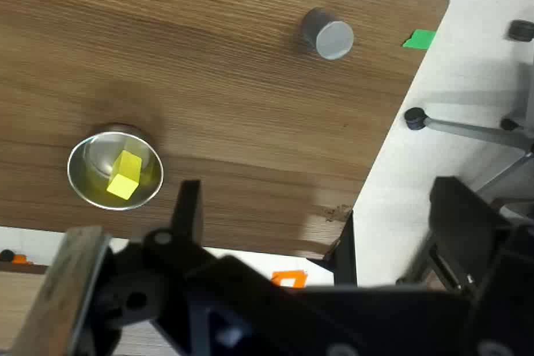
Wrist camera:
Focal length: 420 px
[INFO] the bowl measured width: 0.12 metres
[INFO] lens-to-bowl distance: 0.56 metres
